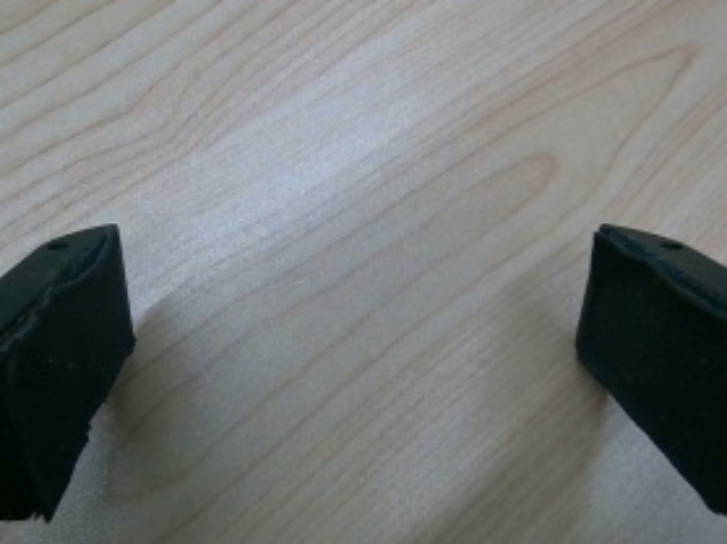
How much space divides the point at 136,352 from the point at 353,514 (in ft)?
0.15

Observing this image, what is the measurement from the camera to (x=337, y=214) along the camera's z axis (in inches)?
4.44

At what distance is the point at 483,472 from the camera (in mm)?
96

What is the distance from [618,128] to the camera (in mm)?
127

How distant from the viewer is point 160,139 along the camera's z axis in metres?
0.12

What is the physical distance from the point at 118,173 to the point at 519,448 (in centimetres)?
9.3

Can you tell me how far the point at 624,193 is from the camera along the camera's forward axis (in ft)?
0.39

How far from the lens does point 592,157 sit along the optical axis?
12.3cm

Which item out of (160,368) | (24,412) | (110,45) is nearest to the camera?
(24,412)

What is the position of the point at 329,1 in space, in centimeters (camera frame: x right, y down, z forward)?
(-0.8, -6.6, 13.6)

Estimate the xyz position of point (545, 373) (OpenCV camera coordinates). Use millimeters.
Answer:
(32, 18, 103)

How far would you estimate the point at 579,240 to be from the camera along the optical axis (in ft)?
0.38

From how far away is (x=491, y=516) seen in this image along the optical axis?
0.09 metres

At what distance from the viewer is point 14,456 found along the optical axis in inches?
2.37

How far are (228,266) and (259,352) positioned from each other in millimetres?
18

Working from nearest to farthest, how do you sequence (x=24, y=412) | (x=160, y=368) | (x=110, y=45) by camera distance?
(x=24, y=412) → (x=160, y=368) → (x=110, y=45)

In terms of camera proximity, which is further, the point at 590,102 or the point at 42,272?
the point at 590,102

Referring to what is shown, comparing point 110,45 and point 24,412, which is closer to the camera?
point 24,412

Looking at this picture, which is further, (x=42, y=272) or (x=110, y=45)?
(x=110, y=45)

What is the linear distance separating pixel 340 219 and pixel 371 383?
1.30 inches

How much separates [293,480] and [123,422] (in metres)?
0.03

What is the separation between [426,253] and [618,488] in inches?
2.03

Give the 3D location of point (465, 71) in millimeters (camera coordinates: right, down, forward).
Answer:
(23, -45, 130)
